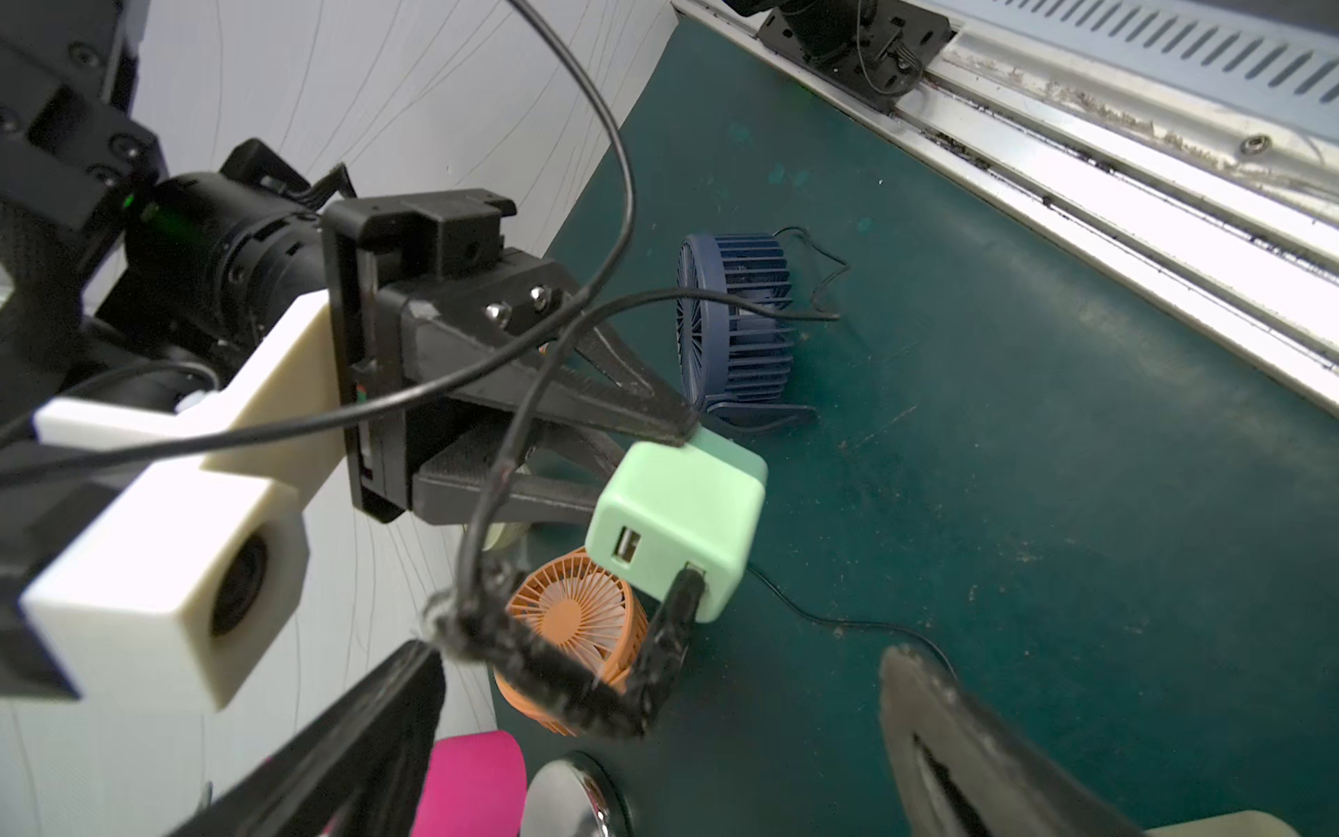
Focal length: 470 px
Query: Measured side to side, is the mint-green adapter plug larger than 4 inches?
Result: no
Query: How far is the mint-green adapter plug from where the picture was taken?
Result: Roughly 4.6 inches.
